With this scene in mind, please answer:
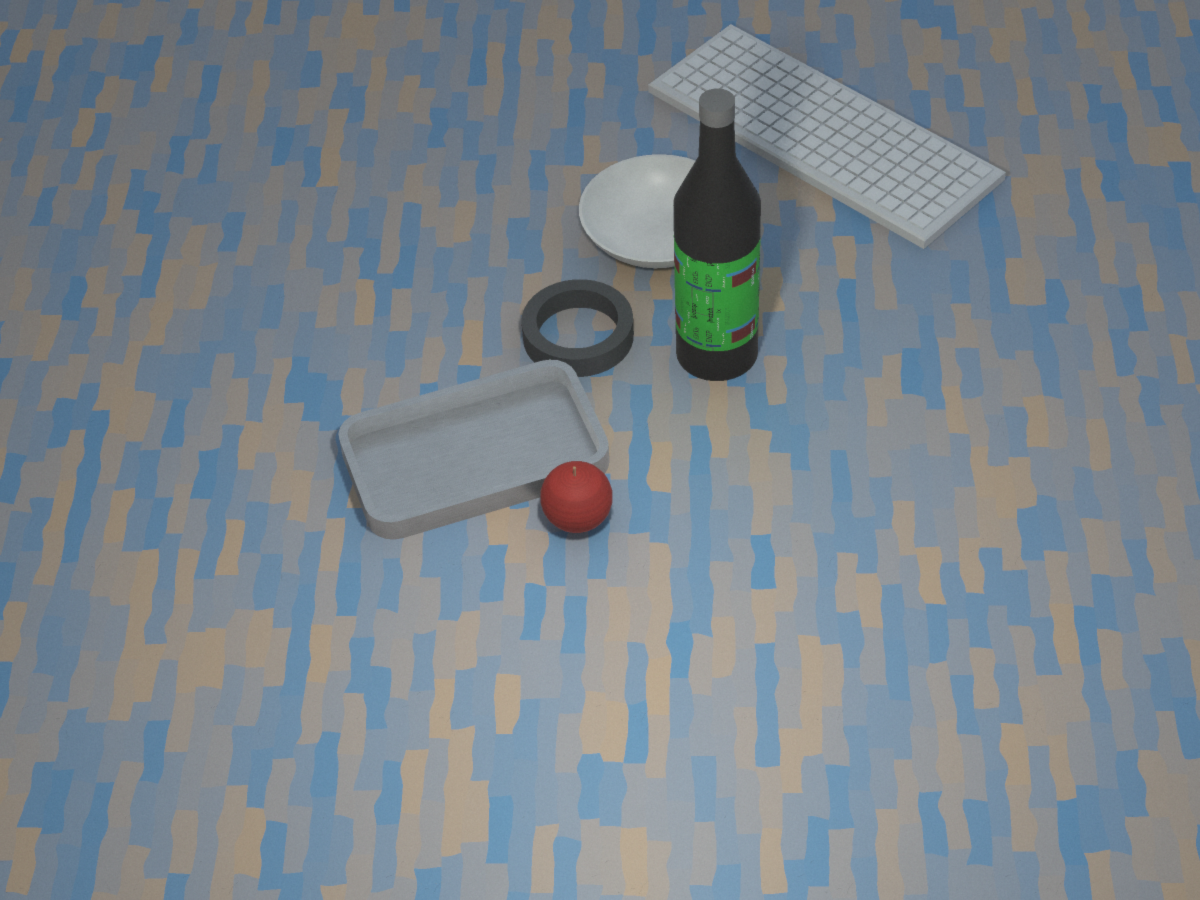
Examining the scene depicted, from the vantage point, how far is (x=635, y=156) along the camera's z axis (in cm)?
225.6

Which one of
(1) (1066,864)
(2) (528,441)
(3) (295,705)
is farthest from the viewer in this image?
(2) (528,441)

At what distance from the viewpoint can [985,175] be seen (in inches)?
86.34

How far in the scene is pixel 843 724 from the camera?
70.78 inches

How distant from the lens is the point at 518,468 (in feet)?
6.514

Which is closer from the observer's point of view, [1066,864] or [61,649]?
[1066,864]

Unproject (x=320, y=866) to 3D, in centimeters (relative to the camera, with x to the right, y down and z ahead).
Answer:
(-21.6, 32.2, 173.1)

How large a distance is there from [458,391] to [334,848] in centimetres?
46.6

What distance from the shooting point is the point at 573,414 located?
6.645 ft

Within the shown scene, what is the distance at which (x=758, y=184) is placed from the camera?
2.222 m

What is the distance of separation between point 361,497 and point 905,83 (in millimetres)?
767

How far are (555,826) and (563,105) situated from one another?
33.95 inches

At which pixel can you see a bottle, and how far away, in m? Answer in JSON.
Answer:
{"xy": [717, 252], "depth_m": 1.926}

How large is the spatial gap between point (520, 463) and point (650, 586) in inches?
7.06

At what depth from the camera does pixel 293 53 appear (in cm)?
238.5

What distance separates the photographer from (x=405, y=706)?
1.826 m

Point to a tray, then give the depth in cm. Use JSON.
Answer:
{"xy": [469, 447], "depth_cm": 200.4}

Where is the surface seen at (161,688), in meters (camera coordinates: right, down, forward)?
(-0.362, 0.197, 1.847)

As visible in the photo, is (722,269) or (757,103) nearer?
(722,269)
